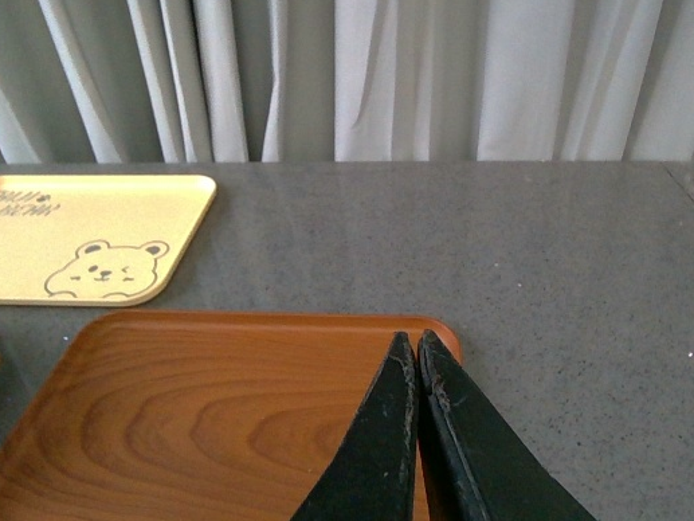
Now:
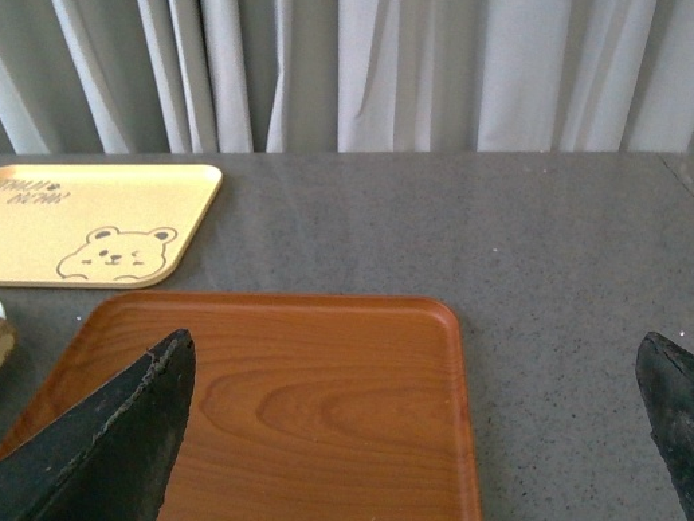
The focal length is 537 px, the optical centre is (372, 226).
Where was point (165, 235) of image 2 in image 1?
[157, 249]
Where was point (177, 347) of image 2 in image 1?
on the gripper
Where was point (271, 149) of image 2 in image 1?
[267, 159]
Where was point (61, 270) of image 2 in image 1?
[48, 287]
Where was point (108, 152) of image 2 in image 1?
[100, 162]
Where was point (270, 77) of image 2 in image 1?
[265, 85]
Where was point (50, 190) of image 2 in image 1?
[39, 201]
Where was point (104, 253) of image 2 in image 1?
[93, 268]
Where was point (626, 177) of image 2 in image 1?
[629, 188]
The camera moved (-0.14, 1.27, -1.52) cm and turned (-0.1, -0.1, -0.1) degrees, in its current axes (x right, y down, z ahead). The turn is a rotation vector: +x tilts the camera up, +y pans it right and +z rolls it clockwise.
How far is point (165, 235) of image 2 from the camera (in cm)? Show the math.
In image 1: (157, 249)
Lens distortion: small
With the camera's turn undone = (157, 249) rotated by (0.1, 0.1, 0.1) degrees = (158, 248)
Shift in y = 248 - 235 = 13 px
Pixels from centre = 248 - 226 = 22 px
Depth = (focal length × move down - pixels from centre × move ahead) / shift = (537 × 1.27 - 22 × (-1.52)) / 13 = (681.99 - (-33.44)) / 13 = 715.43 / 13 = 55.0 cm
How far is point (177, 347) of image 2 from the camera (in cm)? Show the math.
In image 1: it moves with the camera, so can't triangulate
Depth ≈ 9.1 cm
